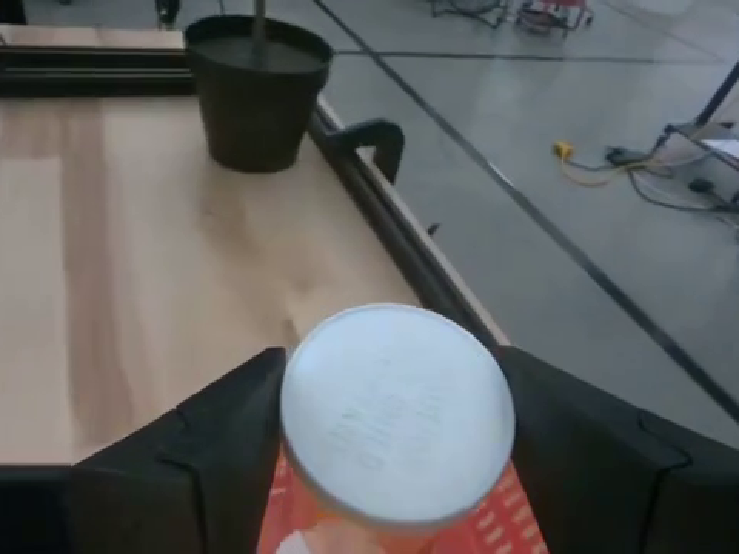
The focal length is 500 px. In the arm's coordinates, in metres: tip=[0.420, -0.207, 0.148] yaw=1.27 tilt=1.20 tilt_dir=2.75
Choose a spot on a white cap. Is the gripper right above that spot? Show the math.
White cap: pixel (397, 416)
Spot straight below the gripper: (392, 366)
Gap right in the image ≈ 0.000 m
Gap up in the image ≈ -0.011 m
Image right, in the arm's axes = (cos(yaw), sin(yaw)) = (cos(1.27), sin(1.27)) = (0.296, 0.955)
Image up, in the arm's axes = (-sin(yaw), cos(yaw)) = (-0.955, 0.296)
Move = gap right · image right + gap up · image up = 0.000 · (0.296, 0.955) + (-0.011) · (-0.955, 0.296) = (0.011, -0.003) m
Target = tip + move = (0.420, -0.207) + (0.011, -0.003) = (0.431, -0.210) m
Distance to move = √(0.011² + (-0.003)²) = 0.011 m
Lined up (within 0.02 m)? 0.011 < 0.02, so yes
